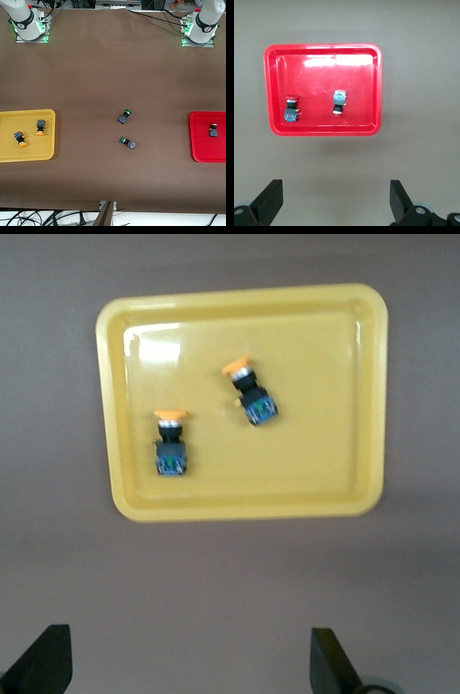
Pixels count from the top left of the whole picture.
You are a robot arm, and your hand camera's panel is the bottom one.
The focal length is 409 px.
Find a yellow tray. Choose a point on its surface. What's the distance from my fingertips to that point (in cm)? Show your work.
Where the fingertips would meet: pixel (194, 636), depth ~ 16.4 cm
Yellow tray: pixel (324, 423), depth ~ 50.8 cm
Ahead = object depth - fingertip depth = 50.8 - 16.4 = 34.4 cm
Right of the fingertips ~ 13.9 cm
Down from the fingertips ~ -14.0 cm
Total distance = sqrt(ahead**2 + right**2 + down**2) = sqrt(34.4**2 + 13.9**2 + (-14.0)**2) = 39.7 cm
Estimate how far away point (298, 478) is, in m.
0.52
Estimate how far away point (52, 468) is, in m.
0.54
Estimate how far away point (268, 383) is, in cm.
50.2
